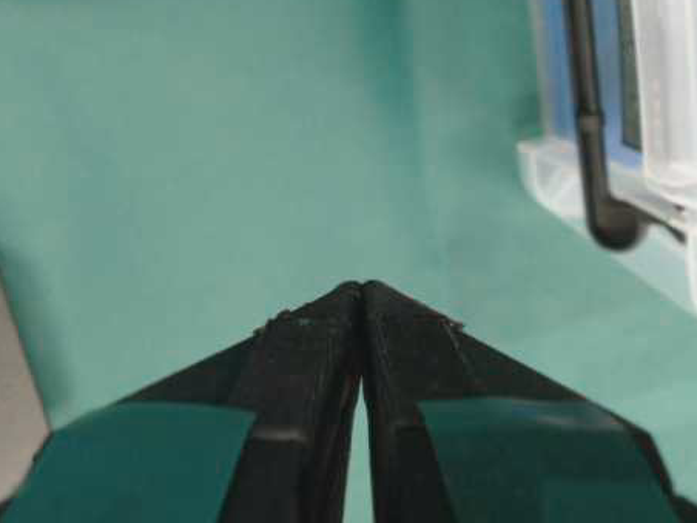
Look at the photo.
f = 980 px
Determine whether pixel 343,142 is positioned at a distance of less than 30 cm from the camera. No.
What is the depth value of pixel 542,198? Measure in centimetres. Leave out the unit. 43.1
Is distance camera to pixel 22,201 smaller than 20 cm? No.
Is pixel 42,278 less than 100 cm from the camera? Yes.
